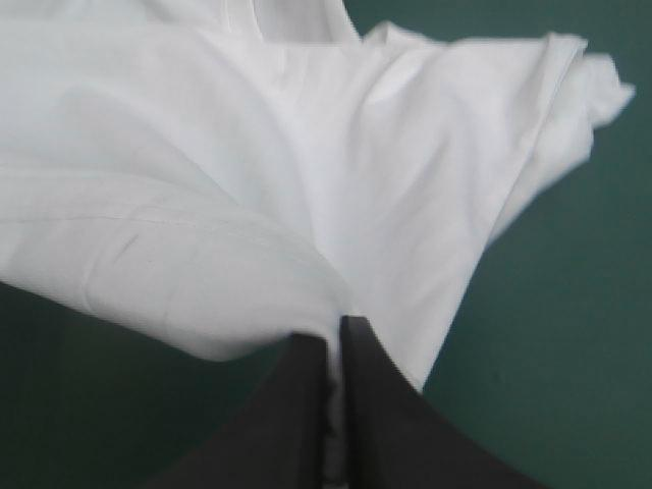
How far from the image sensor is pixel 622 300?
285mm

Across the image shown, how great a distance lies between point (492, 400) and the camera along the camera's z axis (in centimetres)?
29.2

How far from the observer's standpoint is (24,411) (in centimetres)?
34.5

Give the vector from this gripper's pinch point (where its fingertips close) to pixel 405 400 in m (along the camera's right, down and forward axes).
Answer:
(0.012, -0.003, -0.040)

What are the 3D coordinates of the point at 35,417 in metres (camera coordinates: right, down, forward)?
(-0.196, 0.133, 0.343)

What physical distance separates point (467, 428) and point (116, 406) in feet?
0.728

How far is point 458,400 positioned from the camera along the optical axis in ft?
0.967

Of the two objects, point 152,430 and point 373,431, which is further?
point 152,430

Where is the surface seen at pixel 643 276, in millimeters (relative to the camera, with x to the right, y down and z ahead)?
(178, 31, 284)

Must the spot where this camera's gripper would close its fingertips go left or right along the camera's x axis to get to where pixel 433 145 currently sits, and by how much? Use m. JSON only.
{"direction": "right", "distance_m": 0.063}

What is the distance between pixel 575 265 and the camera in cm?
29.1

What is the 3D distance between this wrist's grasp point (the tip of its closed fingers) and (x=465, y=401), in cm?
20.3

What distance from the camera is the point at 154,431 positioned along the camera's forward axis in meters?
0.325

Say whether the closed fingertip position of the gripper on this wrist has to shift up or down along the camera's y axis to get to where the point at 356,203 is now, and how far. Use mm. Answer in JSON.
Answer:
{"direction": "up", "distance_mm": 42}

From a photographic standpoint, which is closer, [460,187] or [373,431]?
[373,431]

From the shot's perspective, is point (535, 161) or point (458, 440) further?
point (535, 161)

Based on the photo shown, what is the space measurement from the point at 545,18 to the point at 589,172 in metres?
0.100

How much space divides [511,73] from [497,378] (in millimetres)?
183

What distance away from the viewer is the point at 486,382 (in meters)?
0.293

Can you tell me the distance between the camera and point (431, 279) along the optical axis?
272 millimetres

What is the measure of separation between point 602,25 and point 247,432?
32.8 cm

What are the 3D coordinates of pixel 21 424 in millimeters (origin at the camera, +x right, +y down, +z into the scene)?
(-206, 138, 344)

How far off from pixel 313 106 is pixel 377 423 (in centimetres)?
25.8

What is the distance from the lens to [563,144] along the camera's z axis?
29.5 cm

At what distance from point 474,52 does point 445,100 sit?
0.039 metres
